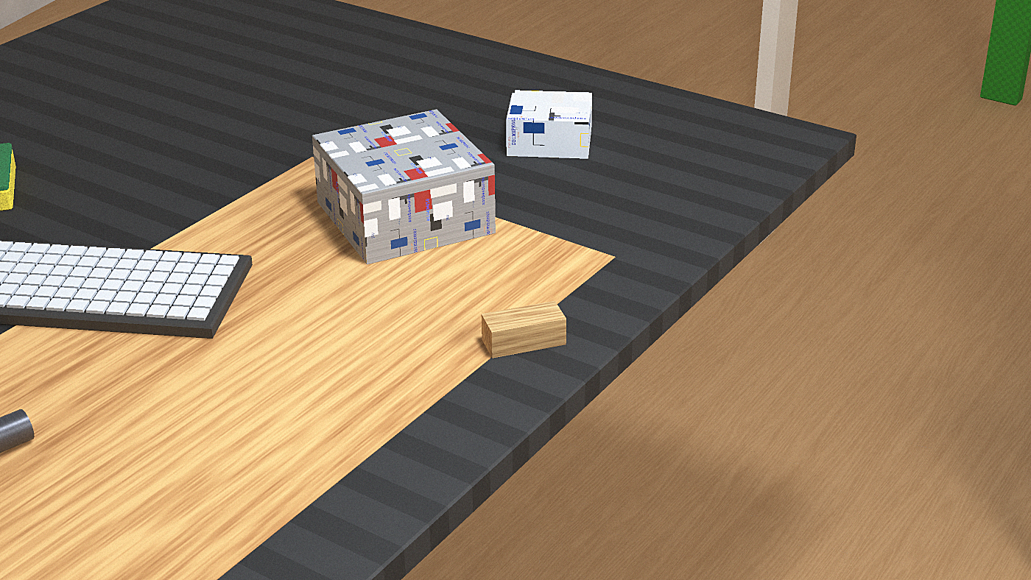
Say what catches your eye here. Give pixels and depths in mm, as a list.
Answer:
- box (549, 124): 1665 mm

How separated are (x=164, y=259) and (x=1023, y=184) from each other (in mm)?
2506

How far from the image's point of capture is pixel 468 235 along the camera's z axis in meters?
1.528

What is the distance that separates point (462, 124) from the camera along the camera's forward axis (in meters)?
1.761

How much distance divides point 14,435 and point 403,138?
0.507 m

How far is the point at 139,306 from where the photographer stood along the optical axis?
4.586ft

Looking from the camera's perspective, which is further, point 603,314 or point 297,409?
point 603,314

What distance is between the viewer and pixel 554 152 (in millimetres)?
1682

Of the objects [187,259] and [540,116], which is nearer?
[187,259]

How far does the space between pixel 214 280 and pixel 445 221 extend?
23.2 centimetres

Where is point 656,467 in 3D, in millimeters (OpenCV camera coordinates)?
(240, 302, 2609)

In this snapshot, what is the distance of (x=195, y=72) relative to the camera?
189.0cm

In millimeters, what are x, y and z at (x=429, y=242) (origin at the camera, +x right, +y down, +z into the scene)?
(-85, -47, 1512)

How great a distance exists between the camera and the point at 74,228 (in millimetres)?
1558

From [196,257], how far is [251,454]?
30.0cm

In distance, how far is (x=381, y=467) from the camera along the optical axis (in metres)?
1.223

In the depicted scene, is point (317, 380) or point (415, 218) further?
point (415, 218)

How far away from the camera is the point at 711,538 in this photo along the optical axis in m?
2.453
